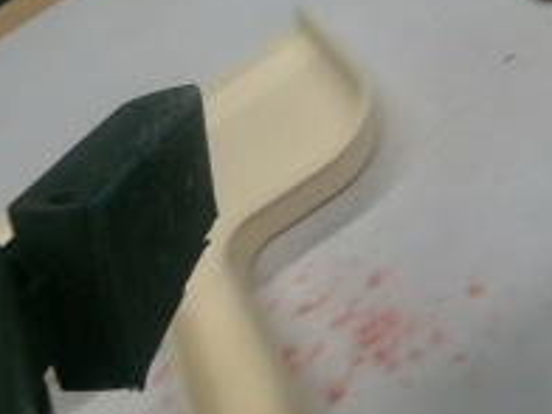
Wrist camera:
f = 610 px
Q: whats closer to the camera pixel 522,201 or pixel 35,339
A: pixel 35,339
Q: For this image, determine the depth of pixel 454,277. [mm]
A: 183
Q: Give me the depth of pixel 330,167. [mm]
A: 211
